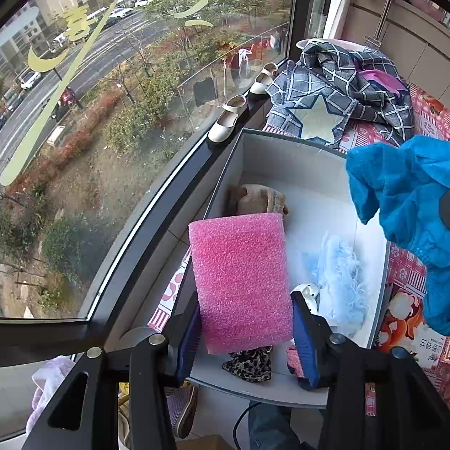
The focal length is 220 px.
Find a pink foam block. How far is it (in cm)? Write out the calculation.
Location: (241, 281)
Opposite edges: (196, 288), (288, 278)
Apparent size = sqrt((288 - 196)^2 + (288 - 278)^2) = 93 px
True size: about 4.4 cm
Depth = focal length * true size / apparent size = 220 * 4.4 / 93 = 10.4 cm
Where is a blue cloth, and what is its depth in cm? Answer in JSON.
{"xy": [429, 228], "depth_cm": 7.1}
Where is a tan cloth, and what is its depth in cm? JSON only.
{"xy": [259, 201], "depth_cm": 25.7}
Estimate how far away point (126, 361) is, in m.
0.066
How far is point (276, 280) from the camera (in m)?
0.103
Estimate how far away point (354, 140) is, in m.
0.356
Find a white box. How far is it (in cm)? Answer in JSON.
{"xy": [277, 160], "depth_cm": 28.6}
